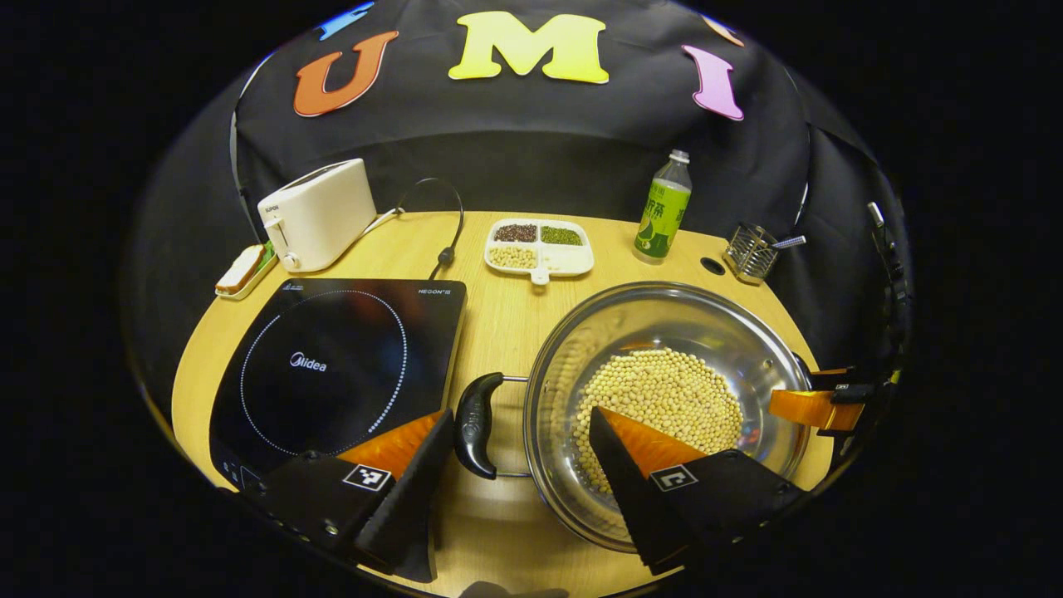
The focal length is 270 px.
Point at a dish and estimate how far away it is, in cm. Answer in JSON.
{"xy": [540, 256], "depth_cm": 35.2}
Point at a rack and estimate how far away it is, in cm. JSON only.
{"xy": [751, 252], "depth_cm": 33.6}
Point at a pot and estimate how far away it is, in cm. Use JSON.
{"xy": [665, 406], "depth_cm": 19.3}
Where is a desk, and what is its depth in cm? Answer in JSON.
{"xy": [498, 306], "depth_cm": 29.5}
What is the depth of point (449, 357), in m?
0.19
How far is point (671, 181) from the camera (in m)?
0.28
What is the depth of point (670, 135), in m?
0.41
